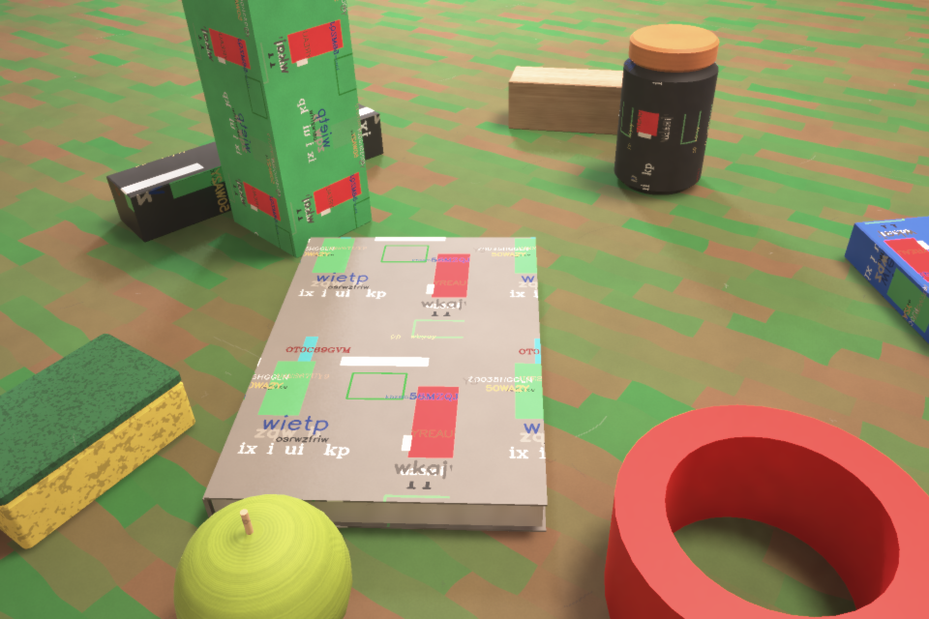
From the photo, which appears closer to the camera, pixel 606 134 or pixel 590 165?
pixel 590 165

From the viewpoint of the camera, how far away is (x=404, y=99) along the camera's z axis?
28.35 inches

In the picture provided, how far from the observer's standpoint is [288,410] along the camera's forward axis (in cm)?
35.9

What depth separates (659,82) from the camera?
50.1 cm

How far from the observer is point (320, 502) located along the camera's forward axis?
0.319m

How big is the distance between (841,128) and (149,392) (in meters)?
0.572

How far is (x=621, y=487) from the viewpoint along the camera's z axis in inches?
10.89

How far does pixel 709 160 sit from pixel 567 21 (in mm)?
385

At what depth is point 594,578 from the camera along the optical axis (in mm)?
302

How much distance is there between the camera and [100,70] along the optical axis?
0.815 metres

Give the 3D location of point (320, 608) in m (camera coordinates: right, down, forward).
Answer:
(-0.047, 0.099, 0.253)

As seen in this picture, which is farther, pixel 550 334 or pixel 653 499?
pixel 550 334

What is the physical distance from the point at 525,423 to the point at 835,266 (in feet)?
0.818

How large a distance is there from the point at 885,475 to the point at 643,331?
165 millimetres

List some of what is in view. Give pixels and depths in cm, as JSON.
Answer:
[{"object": "block", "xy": [564, 100], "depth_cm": 63.1}, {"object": "jar", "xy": [666, 107], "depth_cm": 50.9}]

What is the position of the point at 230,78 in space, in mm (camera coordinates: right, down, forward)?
(-138, -136, 453)

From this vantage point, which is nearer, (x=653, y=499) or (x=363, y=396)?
(x=653, y=499)

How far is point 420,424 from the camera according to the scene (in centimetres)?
34.9
